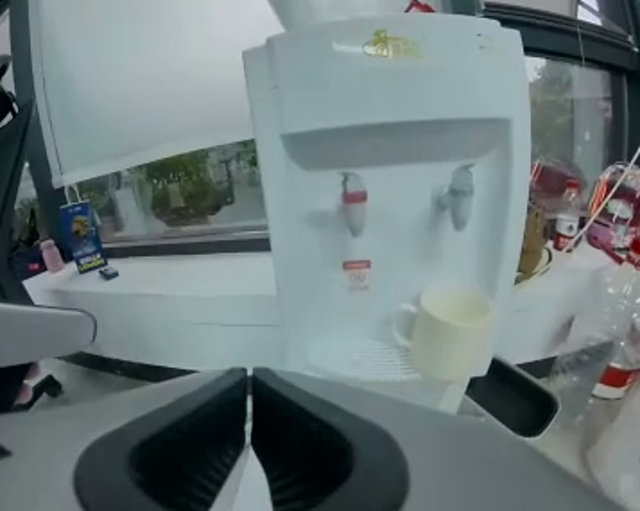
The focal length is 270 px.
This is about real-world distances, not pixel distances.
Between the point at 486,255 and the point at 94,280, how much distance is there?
109.9 centimetres

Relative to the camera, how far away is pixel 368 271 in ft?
1.153

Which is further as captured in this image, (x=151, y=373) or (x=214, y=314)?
(x=151, y=373)

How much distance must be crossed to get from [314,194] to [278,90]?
12.4 centimetres

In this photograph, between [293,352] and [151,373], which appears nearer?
[293,352]

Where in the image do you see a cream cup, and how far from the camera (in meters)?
(447, 334), 0.291 meters

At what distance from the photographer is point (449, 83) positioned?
9.20 inches

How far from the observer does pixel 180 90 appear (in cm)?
74.5

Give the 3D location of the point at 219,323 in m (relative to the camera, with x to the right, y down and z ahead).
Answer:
(-0.270, 0.194, 0.704)

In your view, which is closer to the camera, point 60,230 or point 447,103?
point 447,103

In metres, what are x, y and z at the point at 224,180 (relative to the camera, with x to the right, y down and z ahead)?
(-0.346, -0.281, 0.933)

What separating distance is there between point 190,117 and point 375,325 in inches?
34.28

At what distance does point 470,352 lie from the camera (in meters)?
0.296

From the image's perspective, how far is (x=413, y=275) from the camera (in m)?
0.350

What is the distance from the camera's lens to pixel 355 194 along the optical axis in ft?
0.871

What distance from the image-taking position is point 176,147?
83.2 centimetres

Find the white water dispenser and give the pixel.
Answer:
(386, 189)

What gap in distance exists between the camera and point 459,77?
0.759 feet

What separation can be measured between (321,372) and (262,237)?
24.63 inches
